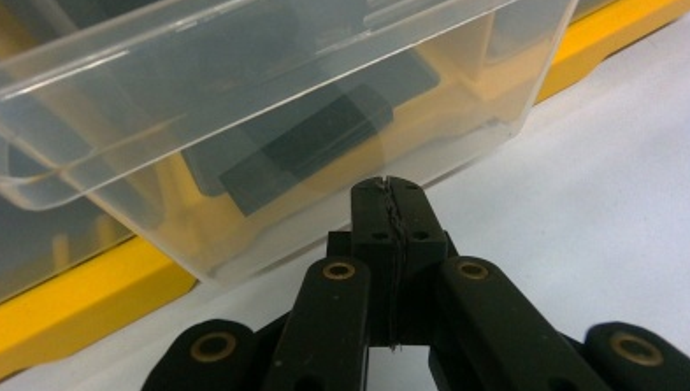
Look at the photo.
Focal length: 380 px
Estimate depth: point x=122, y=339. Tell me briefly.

About 0.134 m from the camera.

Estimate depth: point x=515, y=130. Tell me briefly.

About 0.158 m from the camera.

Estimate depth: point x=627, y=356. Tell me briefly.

About 0.052 m from the camera.

